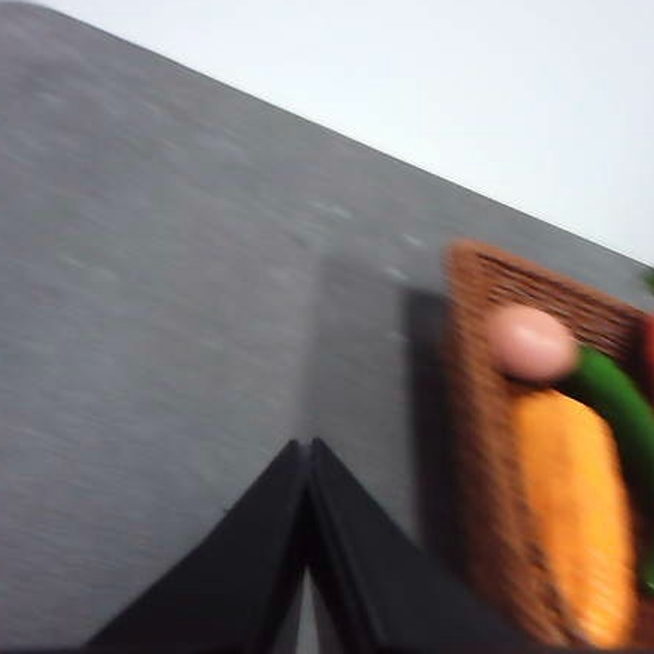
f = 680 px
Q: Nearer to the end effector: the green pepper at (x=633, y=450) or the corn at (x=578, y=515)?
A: the corn
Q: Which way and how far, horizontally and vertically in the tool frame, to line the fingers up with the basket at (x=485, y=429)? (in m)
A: 0.072 m right, 0.078 m down
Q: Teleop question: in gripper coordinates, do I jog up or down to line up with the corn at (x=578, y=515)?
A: down
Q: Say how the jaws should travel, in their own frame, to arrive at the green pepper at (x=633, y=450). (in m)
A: 0.174 m right, 0.136 m down, 0.209 m forward
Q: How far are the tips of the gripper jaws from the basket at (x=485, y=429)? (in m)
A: 0.172 m
